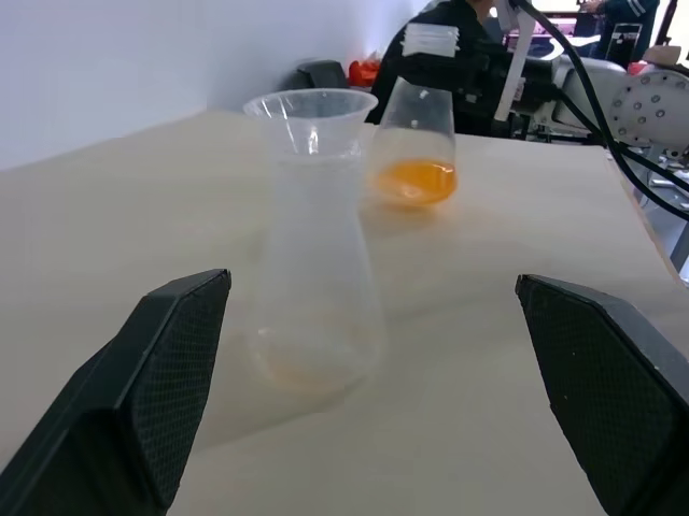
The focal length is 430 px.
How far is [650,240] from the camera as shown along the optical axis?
1.327 ft

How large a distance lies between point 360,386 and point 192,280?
16.9 cm

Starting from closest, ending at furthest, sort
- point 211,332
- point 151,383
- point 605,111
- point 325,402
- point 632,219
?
1. point 151,383
2. point 211,332
3. point 325,402
4. point 605,111
5. point 632,219

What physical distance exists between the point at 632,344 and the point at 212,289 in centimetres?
7.7

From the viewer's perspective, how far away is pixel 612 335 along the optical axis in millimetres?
69

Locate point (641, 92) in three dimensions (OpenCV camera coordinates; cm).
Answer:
(21.5, -12.1, 30.3)

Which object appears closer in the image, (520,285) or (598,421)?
(598,421)

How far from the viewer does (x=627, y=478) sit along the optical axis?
0.06 meters

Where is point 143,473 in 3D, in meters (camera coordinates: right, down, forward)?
(-0.030, 0.032, 0.061)

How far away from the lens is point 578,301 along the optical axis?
78mm

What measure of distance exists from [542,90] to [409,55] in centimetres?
10.5

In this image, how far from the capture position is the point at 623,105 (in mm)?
309

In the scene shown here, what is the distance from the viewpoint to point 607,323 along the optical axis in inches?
2.78

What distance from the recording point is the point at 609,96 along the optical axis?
311 millimetres

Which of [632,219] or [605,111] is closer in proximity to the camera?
[605,111]

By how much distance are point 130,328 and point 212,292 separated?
0.078 feet

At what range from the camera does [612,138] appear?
1.047 feet

